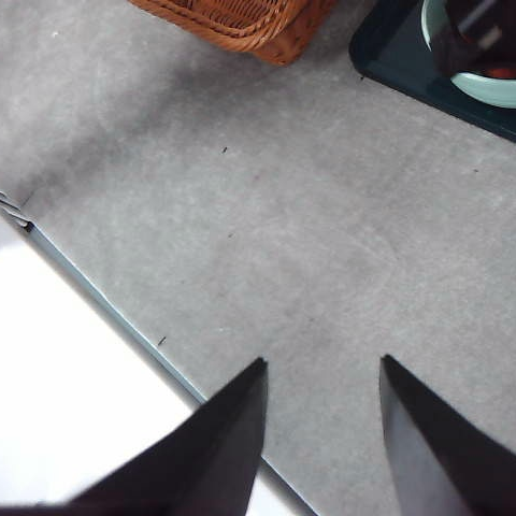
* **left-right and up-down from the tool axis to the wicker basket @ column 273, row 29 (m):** left by 0.03; up by 0.10
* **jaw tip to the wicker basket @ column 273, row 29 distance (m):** 0.28
